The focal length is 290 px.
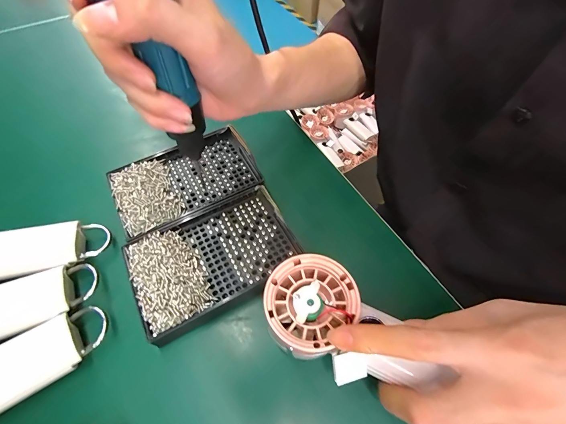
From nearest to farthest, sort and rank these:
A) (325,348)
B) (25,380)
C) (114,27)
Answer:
1. (114,27)
2. (325,348)
3. (25,380)

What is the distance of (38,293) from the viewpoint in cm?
22.5

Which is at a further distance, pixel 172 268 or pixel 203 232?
pixel 203 232

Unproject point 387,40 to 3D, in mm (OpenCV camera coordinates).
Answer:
(96, -159, 264)

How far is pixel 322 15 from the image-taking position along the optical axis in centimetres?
176.4

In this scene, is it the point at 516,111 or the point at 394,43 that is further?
the point at 394,43

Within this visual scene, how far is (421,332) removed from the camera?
157mm

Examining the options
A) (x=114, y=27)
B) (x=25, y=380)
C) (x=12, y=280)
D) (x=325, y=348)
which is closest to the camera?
(x=114, y=27)

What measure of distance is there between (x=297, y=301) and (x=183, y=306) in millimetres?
89

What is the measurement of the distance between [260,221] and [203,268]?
0.215ft

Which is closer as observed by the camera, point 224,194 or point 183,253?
point 183,253

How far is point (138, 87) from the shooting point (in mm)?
167

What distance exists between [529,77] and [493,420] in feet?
0.632

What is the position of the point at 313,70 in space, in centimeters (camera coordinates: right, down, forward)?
(2.8, -13.1, 26.3)

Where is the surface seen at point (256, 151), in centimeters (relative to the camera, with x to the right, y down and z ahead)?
(-3.3, -7.5, 35.2)

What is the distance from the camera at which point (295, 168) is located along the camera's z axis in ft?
1.148

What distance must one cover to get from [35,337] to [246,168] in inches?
8.56

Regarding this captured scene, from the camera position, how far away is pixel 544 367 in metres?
0.137

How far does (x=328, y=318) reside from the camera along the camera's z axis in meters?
0.191

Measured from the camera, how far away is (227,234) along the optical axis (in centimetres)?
26.1

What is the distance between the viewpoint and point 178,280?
0.228 meters

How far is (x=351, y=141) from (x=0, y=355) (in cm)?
96.0

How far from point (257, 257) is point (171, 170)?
0.134 metres
